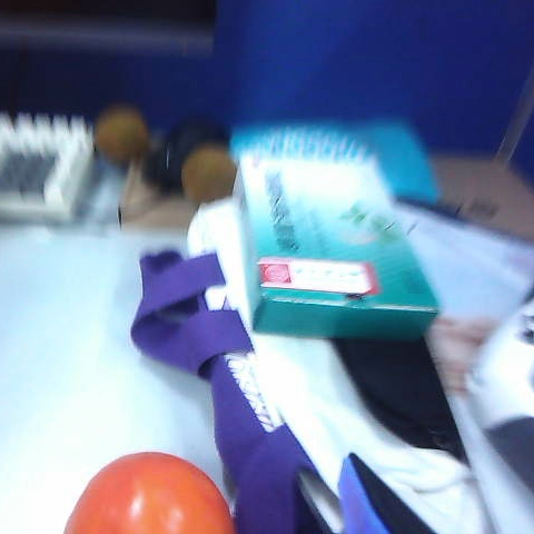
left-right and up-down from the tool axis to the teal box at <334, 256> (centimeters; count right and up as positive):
[9.2, -7.9]
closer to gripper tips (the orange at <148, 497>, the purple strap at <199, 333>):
orange
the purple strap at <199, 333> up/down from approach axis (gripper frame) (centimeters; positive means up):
-11.8
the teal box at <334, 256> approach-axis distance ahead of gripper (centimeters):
21.2
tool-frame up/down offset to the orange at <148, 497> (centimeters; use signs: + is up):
-11.4
